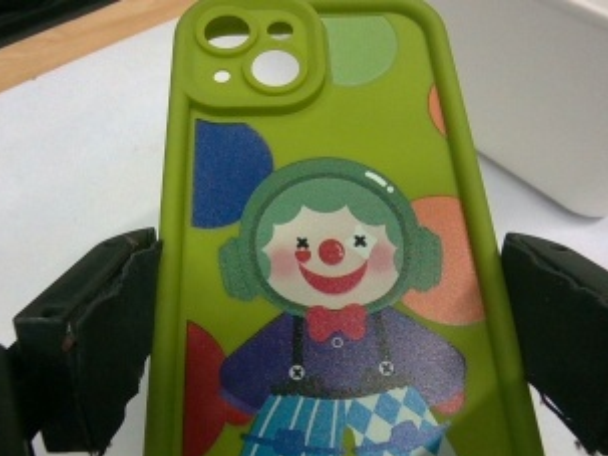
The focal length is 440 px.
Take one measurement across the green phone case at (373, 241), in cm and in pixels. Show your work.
Real size ≈ 6.6 cm
Edges: (165, 241), (494, 241)
Size in pixels = 494 - 165 = 329 px
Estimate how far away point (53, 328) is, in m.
0.060
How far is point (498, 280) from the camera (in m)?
0.086
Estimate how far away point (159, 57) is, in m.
0.315
